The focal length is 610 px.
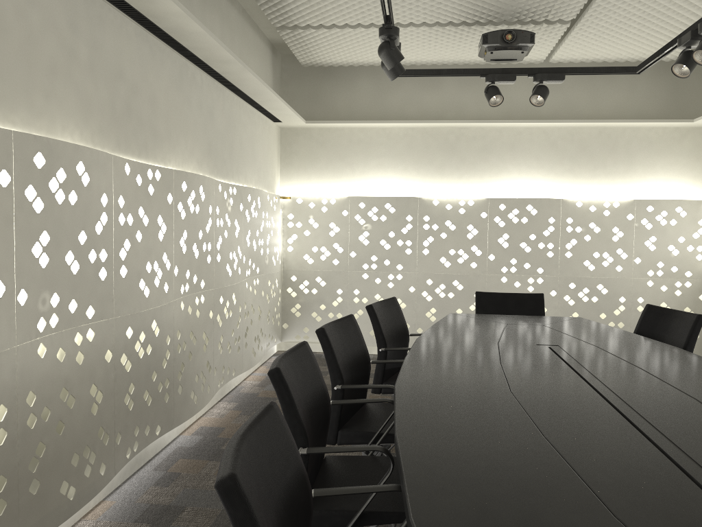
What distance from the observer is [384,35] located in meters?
2.80

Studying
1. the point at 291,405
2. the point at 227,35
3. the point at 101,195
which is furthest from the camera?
the point at 227,35

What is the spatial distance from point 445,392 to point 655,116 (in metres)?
4.33

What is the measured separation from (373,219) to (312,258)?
649 millimetres

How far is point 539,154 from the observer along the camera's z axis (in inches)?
206

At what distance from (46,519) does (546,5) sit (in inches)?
143

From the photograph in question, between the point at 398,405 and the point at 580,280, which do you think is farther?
the point at 580,280

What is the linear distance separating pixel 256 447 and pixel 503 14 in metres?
3.51

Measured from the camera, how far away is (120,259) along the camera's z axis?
249 cm

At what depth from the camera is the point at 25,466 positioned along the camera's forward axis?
191cm

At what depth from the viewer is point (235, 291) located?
3.99 m

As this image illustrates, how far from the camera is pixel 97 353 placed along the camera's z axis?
2.34 metres

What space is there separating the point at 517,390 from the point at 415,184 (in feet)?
12.1

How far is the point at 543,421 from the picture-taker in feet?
5.02

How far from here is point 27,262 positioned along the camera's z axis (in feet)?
6.23

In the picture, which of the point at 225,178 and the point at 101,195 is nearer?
the point at 101,195

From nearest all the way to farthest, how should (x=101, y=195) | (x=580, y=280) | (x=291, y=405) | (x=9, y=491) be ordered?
(x=291, y=405) → (x=9, y=491) → (x=101, y=195) → (x=580, y=280)

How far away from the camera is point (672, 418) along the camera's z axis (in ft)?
5.17

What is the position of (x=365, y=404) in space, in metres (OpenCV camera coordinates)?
(0.06, 0.61, 2.64)

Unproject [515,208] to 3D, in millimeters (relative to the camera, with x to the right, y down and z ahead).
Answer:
(1384, -465, 5124)

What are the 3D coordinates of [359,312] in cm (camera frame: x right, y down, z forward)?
(8, 44, 549)

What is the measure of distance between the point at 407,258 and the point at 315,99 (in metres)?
1.64

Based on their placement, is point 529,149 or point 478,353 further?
point 529,149
